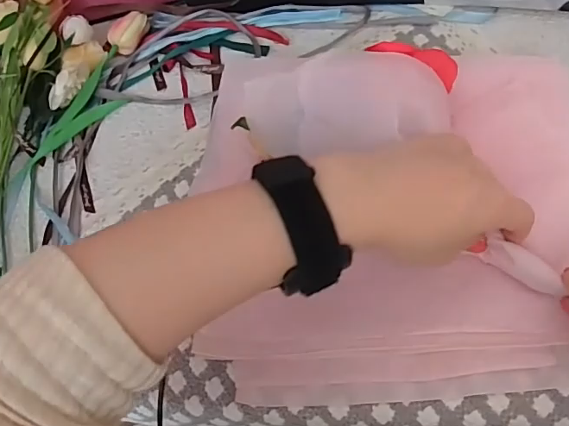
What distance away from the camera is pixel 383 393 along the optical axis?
31.3cm

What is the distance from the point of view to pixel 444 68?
362 millimetres

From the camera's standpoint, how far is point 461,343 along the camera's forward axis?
1.018 ft

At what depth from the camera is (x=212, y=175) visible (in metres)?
0.412
